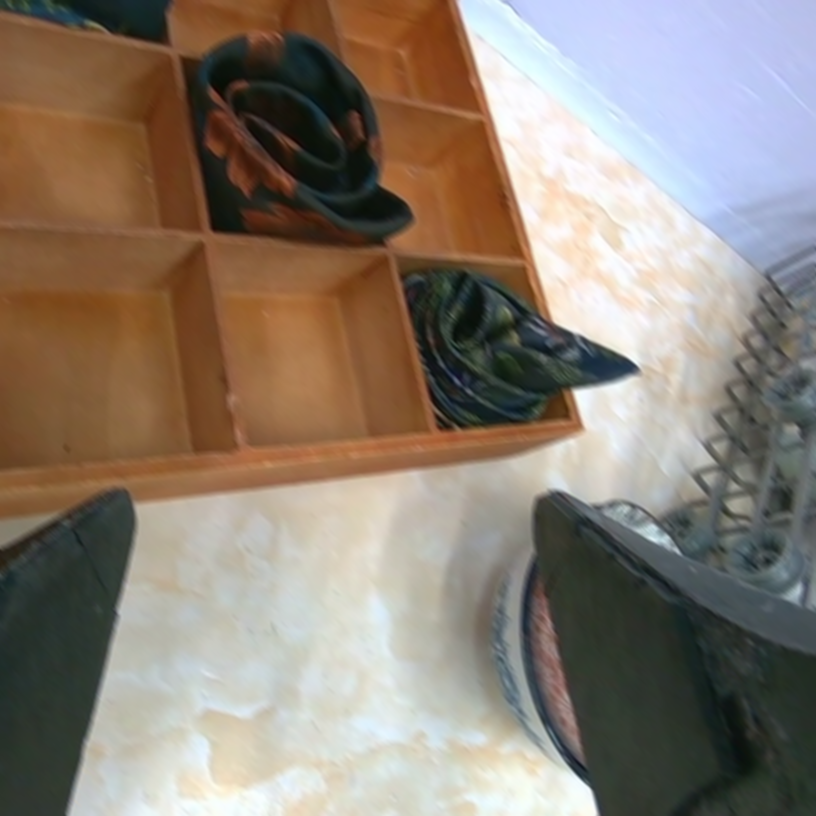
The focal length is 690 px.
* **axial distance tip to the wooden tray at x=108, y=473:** 4.2 cm
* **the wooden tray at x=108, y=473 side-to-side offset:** left: 6.9 cm
